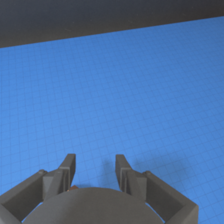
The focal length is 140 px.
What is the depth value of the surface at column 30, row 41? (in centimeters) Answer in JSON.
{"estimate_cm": 44.4}

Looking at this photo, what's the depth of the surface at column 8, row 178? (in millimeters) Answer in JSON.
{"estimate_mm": 256}

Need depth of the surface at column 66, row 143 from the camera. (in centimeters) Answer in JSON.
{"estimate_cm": 30.1}

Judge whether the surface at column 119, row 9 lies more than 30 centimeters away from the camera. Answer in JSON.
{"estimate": true}

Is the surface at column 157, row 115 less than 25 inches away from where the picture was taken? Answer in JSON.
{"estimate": true}

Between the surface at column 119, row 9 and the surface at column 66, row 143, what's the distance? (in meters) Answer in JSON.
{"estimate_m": 0.463}

